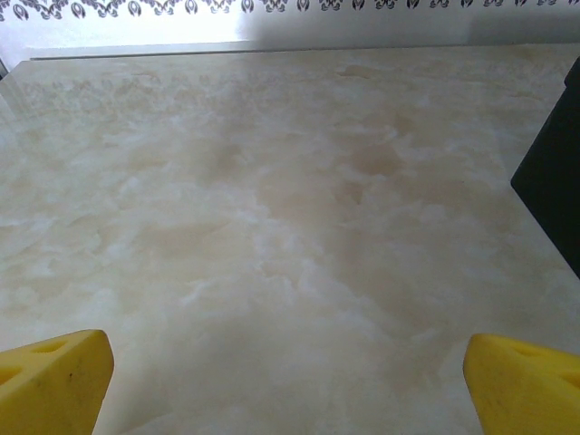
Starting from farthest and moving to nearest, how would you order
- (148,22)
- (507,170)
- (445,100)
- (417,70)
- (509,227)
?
(148,22) → (417,70) → (445,100) → (507,170) → (509,227)

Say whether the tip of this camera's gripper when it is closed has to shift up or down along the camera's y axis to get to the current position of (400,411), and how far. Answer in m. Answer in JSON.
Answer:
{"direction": "down", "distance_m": 0.046}

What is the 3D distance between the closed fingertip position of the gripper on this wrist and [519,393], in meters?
0.052

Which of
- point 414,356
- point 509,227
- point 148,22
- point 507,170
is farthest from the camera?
point 148,22

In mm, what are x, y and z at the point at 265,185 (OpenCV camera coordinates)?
(-13, -24, 246)

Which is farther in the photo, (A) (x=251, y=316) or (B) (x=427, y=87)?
(B) (x=427, y=87)

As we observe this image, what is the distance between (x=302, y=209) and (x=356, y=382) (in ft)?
0.358

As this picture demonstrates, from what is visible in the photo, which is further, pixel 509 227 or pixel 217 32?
pixel 217 32

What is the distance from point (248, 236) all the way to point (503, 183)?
178mm

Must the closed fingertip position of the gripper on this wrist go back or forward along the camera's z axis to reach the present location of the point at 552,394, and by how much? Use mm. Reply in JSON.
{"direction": "back", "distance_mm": 29}

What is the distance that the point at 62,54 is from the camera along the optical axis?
16.05 inches

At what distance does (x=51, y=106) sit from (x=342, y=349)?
332 millimetres

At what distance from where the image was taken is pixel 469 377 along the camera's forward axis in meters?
0.093

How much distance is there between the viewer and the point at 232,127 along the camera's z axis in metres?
0.296

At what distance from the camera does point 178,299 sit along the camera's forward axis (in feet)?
0.611

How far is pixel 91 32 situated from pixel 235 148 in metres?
0.258

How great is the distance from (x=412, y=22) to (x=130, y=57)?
0.318 m

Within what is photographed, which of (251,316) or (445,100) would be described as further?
(445,100)

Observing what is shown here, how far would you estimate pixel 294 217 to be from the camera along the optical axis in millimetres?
226

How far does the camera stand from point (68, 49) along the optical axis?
40.2 centimetres

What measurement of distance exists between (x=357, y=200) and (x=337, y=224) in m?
0.026

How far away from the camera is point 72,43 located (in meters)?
0.398

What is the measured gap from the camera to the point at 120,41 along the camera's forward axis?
0.398 metres

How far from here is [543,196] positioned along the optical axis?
8.42 inches

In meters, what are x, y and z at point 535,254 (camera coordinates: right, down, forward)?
(0.144, 0.019, 0.203)

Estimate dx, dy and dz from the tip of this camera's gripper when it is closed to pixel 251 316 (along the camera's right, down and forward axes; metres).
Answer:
(-0.017, 0.014, 0.085)

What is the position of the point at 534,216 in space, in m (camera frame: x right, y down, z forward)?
(0.157, -0.003, 0.222)
